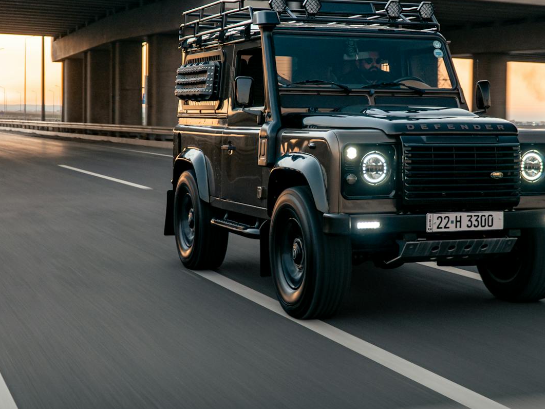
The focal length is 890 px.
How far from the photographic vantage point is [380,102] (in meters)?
6.99

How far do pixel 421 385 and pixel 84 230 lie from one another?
7096mm

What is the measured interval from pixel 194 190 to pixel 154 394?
3.85 metres

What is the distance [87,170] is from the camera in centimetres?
2176

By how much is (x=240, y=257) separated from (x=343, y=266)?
329cm

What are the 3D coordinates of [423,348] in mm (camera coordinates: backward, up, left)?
(-5438, -876, -916)

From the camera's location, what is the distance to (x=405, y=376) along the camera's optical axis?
191 inches

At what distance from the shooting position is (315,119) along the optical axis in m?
6.53

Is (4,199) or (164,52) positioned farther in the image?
(164,52)

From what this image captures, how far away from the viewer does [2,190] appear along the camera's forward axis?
16221 mm

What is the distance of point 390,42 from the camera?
7283mm

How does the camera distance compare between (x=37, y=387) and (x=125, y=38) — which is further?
(x=125, y=38)

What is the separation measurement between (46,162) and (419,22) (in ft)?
61.6

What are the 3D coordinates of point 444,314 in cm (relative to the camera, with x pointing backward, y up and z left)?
(-638, -78, -123)

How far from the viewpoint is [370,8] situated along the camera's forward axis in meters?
7.66

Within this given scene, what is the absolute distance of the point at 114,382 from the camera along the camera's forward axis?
484 centimetres

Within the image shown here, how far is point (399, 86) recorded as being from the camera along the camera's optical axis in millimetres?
7161

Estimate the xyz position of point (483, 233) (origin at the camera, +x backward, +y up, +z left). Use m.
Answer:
(-6.14, -0.20, -1.46)

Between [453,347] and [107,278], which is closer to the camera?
[453,347]

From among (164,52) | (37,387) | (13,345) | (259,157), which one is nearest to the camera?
(37,387)

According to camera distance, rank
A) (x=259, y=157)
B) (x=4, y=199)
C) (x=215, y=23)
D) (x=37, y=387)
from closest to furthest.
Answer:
1. (x=37, y=387)
2. (x=259, y=157)
3. (x=215, y=23)
4. (x=4, y=199)

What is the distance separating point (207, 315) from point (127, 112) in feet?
147

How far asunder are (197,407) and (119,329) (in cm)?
179
